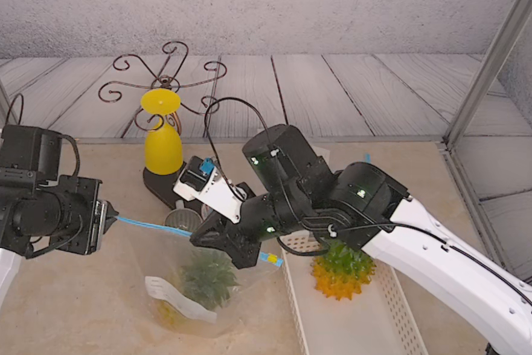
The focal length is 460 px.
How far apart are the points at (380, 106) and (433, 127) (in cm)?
17.9
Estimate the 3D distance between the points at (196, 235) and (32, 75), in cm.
72.2
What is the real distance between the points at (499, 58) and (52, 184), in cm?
102.4
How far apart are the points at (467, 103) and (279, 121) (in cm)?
47.2
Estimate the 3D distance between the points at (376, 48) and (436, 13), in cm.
14.0
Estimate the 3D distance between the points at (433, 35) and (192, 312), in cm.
81.5
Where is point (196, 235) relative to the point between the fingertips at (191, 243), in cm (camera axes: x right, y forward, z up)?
0.8, -2.1, 1.4
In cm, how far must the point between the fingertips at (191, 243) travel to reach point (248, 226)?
11.5
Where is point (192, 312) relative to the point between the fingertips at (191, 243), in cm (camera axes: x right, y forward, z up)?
-0.4, 10.6, -13.0
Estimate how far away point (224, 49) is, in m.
1.074
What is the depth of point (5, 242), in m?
0.428
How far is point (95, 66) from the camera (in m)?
1.094
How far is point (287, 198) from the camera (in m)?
0.499
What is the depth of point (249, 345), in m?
0.880
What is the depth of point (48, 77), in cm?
112.3
